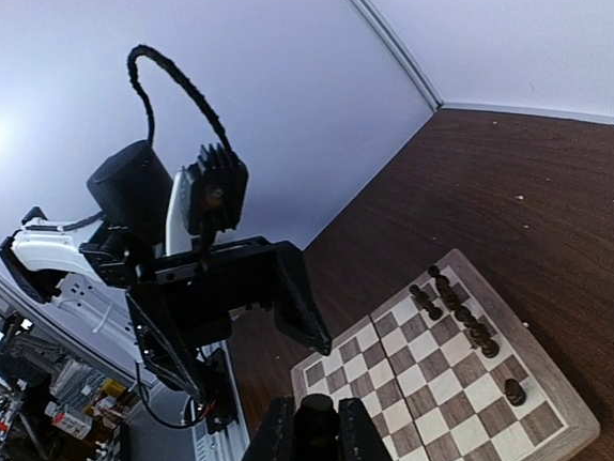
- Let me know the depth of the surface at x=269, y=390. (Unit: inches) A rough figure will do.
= 21
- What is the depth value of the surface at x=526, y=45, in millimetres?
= 448
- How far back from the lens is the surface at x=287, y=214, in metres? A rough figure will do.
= 0.79
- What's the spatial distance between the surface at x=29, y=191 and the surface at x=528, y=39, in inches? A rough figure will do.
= 38
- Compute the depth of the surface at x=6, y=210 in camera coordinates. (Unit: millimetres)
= 585
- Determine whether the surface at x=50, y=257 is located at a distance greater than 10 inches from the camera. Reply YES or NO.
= YES
